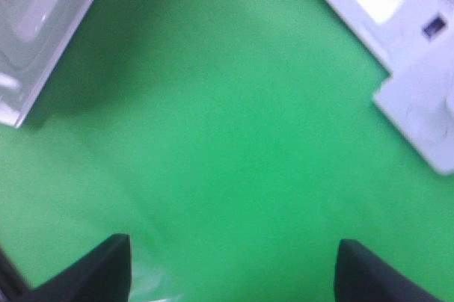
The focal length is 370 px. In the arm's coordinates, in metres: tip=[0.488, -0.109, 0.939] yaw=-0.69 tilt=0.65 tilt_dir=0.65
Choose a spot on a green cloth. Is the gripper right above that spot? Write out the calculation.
Green cloth: at (215, 131)
Going straight down, the gripper lands at: (194, 265)
Error right in the image ≈ 0.014 m
Error up in the image ≈ 0.110 m
Image right, in the arm's axes = (cos(yaw), sin(yaw)) = (cos(-0.69), sin(-0.69)) = (0.771, -0.637)
Image up, in the arm's axes = (-sin(yaw), cos(yaw)) = (0.637, 0.771)
Move = error right * image right + error up * image up = 0.014 * (0.771, -0.637) + 0.110 * (0.637, 0.771) = (0.081, 0.076) m
New position = tip + move = (0.488, -0.109) + (0.081, 0.076) = (0.569, -0.033) m
Length of the move = sqrt(0.081^2 + 0.076^2) = 0.111 m
Lined up (within 0.02 m)? 0.111 >= 0.02, so no
